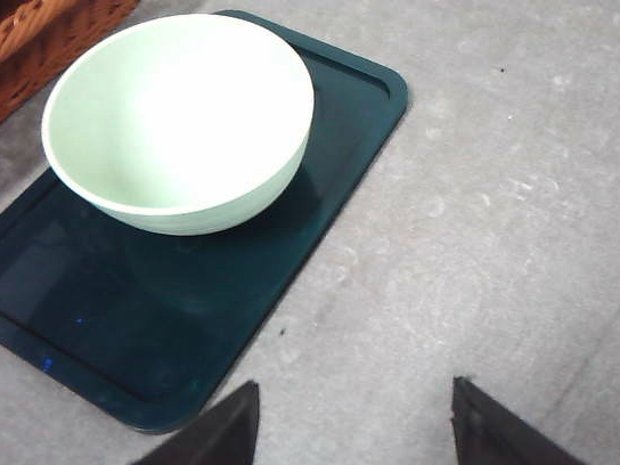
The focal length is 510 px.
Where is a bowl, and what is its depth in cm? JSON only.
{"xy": [178, 122], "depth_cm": 31.4}
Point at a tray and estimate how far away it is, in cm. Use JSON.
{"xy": [137, 318], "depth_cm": 26.9}
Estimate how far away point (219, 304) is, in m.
0.273
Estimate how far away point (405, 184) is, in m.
0.316
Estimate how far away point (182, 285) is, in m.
0.278
